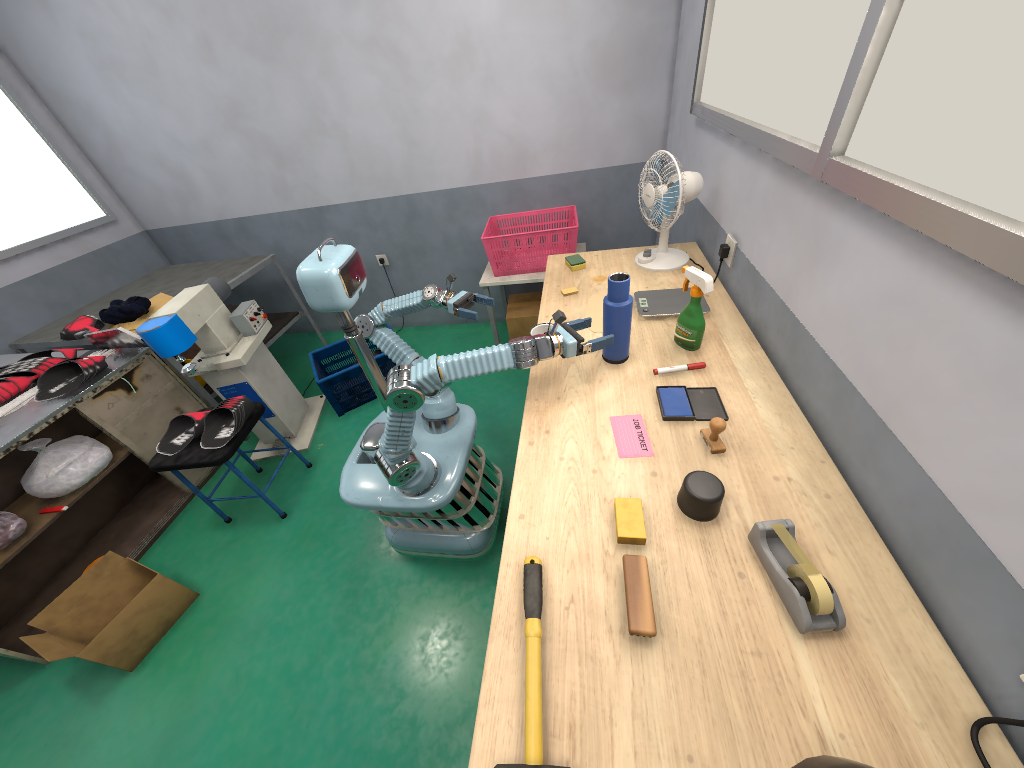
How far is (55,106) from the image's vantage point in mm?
2412

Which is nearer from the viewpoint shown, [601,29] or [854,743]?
[854,743]

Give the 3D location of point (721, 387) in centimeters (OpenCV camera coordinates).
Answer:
(53.4, 0.9, 91.9)

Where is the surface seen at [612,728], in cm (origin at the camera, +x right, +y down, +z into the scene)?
(13.6, 46.5, 48.7)

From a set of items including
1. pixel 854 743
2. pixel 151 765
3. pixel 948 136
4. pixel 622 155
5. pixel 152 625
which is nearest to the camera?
pixel 854 743

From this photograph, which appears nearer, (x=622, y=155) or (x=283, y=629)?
(x=283, y=629)

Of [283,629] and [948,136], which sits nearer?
[948,136]

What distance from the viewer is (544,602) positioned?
24.13 inches

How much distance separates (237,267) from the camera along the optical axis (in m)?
2.531

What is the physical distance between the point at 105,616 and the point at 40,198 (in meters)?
2.749

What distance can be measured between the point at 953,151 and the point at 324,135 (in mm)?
2860

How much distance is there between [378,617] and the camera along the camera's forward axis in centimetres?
147.0

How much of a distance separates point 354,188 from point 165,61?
1.189 m

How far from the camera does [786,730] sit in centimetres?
46.2

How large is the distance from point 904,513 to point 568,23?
2405 mm

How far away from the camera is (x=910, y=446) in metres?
0.556

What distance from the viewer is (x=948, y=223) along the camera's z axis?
0.462 metres

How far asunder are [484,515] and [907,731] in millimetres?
1221

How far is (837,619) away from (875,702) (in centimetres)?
9.1

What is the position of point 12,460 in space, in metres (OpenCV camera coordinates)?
(-2.346, 0.359, 1.694)

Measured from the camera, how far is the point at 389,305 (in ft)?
4.574

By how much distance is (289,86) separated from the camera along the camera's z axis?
2.159 m

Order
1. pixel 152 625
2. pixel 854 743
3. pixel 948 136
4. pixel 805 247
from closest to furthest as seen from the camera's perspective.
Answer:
1. pixel 854 743
2. pixel 948 136
3. pixel 805 247
4. pixel 152 625
